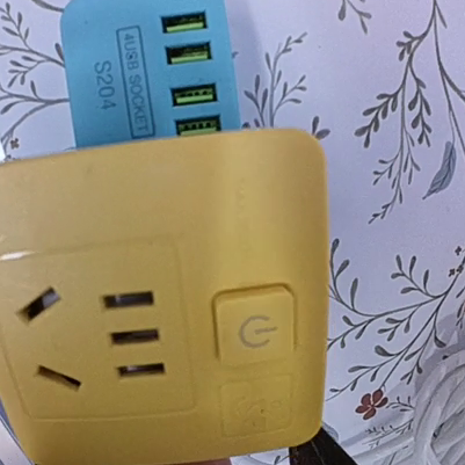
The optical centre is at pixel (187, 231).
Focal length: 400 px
The yellow cube adapter's position minus the fingertip position, in camera axes x right, y up, z backward, units of millimetres: what is it?
[-7, 46, 40]

Output the position of the blue power strip relative to the camera: x, y, z in millimetres, axes x right, y up, z backward.
[-12, 52, -103]

